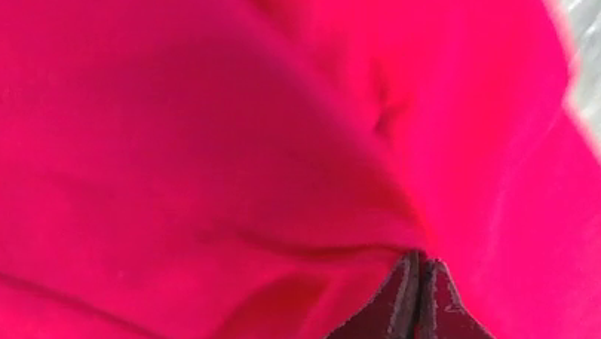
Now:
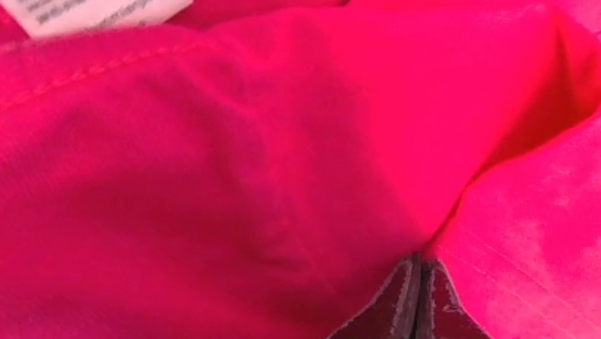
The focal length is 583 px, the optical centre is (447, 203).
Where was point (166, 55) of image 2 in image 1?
out of view
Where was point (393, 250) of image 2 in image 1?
moved
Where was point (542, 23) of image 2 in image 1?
out of view
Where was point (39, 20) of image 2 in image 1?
out of view
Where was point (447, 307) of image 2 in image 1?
on the gripper
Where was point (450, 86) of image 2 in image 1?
out of view
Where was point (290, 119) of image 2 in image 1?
out of view
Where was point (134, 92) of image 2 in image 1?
out of view
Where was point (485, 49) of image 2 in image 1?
out of view
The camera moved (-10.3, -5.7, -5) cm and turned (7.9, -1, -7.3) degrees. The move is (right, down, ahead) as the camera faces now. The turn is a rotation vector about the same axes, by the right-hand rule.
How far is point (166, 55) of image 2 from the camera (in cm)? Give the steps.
Match in image 1: out of view, so can't triangulate
Depth by eye ~ 10.3 cm
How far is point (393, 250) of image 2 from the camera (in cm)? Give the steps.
Match in image 1: it moved, so can't triangulate
Depth by eye ~ 14.5 cm
